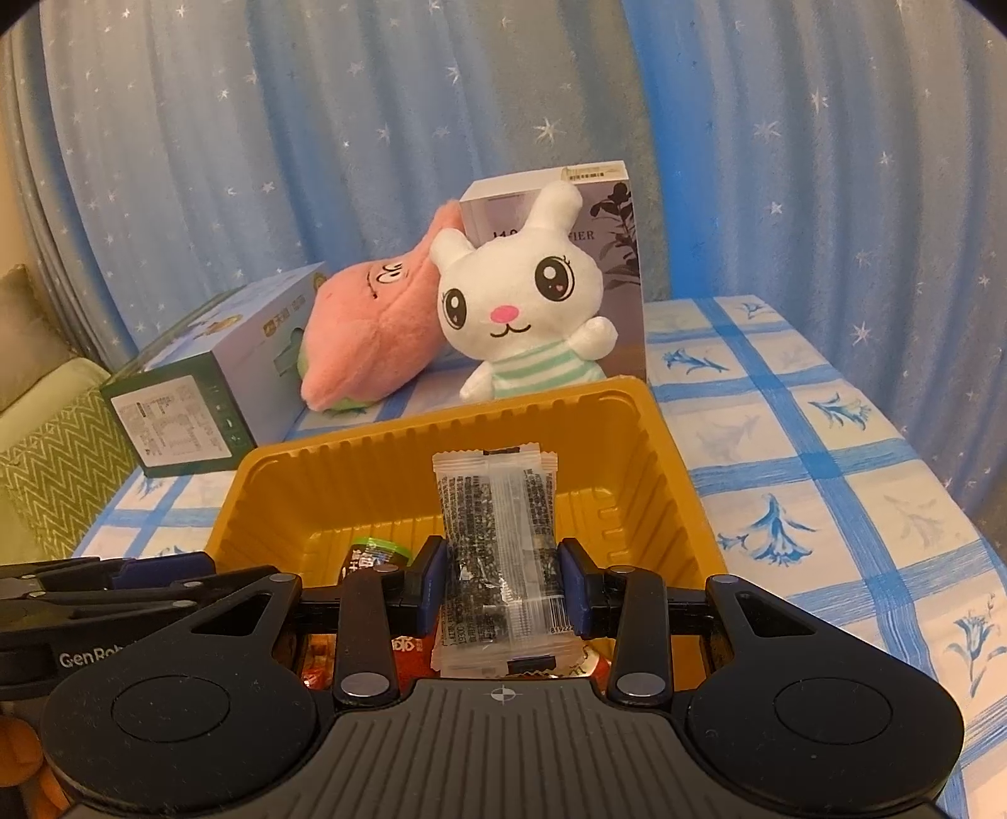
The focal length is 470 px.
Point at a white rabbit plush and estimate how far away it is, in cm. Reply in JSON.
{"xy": [519, 300], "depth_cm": 29.5}
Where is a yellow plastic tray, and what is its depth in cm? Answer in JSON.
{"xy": [299, 501], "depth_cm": 30.7}
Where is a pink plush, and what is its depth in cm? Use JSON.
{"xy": [372, 331], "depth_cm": 40.0}
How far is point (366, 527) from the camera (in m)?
0.32
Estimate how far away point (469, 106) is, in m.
0.50
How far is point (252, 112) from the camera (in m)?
0.53
